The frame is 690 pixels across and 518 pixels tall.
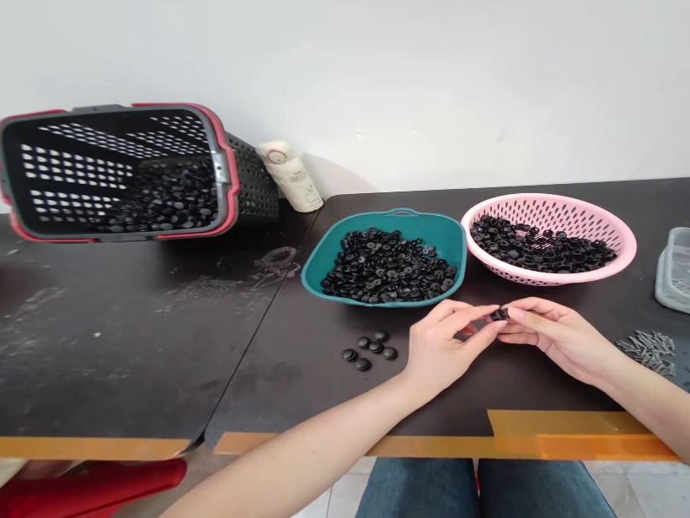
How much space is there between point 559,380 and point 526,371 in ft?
0.122

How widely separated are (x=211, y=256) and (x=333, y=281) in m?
0.316

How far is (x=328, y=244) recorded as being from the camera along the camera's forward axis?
42.5 cm

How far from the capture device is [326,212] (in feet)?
2.098

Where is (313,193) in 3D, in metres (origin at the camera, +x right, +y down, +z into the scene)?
(-0.062, -0.187, 0.606)

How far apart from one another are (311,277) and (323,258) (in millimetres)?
54

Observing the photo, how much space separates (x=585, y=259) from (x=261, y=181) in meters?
0.583

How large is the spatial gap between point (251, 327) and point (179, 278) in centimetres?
22.4

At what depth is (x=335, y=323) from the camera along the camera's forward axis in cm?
40.3

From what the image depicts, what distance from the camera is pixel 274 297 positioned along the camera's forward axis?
474 millimetres

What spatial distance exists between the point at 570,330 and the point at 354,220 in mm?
356

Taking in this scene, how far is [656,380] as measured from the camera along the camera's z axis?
6.86 inches

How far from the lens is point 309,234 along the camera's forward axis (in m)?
0.582

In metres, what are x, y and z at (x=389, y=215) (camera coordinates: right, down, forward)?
(0.072, -0.094, 0.431)

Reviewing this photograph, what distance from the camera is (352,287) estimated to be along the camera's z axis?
395 mm

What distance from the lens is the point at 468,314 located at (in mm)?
251

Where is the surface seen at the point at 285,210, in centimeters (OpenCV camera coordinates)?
(-12.4, -14.2, 64.3)

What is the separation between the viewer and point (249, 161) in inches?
20.71
